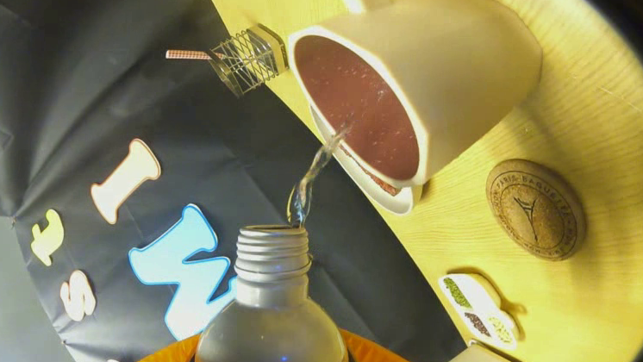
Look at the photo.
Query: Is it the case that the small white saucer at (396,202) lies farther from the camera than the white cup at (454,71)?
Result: yes
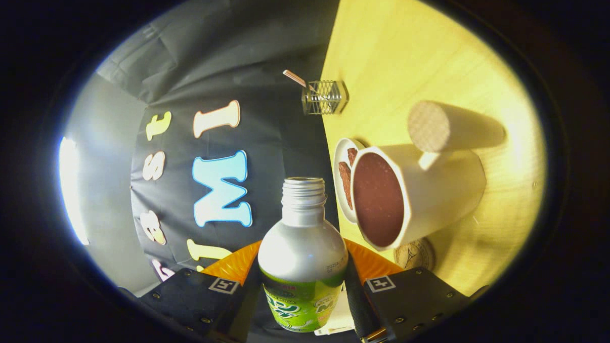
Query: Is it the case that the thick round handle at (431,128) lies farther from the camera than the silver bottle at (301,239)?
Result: no
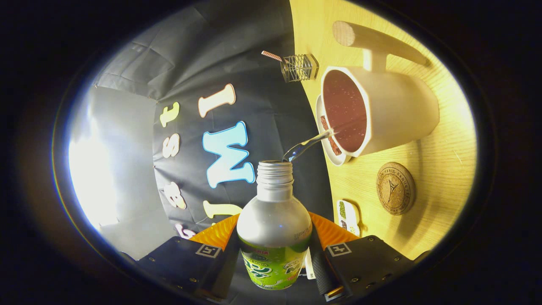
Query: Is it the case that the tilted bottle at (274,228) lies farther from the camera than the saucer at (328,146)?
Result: no
